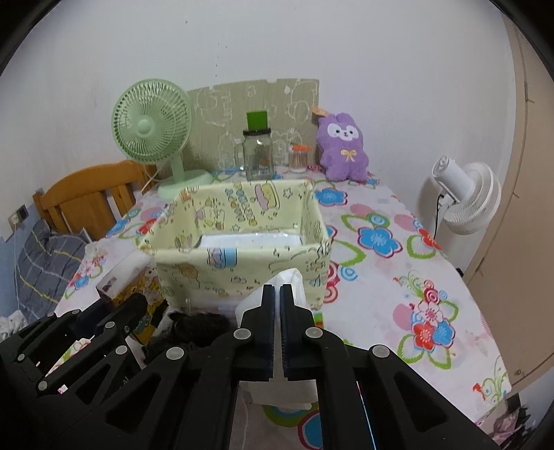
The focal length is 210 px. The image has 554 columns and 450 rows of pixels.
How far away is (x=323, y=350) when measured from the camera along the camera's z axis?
0.067 meters

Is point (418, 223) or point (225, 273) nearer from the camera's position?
point (225, 273)

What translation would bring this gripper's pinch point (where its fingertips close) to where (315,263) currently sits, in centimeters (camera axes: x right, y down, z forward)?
(3.5, -1.3, 5.7)

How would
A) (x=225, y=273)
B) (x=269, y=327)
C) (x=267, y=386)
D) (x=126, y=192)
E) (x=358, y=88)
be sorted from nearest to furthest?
(x=269, y=327) → (x=267, y=386) → (x=225, y=273) → (x=358, y=88) → (x=126, y=192)

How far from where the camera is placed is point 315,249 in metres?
0.179

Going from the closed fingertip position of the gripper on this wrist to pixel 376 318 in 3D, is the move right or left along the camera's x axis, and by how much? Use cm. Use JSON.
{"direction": "right", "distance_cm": 11.7}

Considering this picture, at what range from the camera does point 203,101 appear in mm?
527

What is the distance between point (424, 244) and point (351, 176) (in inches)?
11.06

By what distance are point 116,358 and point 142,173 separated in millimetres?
718

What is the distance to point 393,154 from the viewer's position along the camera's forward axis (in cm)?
62.6

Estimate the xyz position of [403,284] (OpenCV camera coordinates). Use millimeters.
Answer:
(177, 66, 251)

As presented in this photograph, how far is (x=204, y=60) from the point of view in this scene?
44.2 centimetres

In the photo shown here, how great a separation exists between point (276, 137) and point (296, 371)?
0.648 meters

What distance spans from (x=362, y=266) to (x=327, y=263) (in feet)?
0.417

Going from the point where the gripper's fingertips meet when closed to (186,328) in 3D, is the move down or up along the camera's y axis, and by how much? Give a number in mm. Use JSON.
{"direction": "down", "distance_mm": 49}

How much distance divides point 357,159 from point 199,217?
41.9 centimetres

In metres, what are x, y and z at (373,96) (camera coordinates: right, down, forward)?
(0.311, -0.445, 0.512)

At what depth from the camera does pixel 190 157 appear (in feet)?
2.077

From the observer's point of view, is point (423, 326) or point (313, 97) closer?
point (423, 326)

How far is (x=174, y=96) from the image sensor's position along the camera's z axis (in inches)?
13.59

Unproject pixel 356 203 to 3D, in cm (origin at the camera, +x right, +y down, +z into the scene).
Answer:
(17.5, -7.3, 43.5)

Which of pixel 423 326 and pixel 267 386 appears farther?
pixel 423 326

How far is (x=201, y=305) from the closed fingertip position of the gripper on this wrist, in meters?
0.127

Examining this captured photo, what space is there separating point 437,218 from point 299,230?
59.8 cm

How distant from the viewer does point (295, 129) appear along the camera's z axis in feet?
1.943

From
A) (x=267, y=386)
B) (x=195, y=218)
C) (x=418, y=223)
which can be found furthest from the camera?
(x=418, y=223)

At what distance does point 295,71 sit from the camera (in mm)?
481
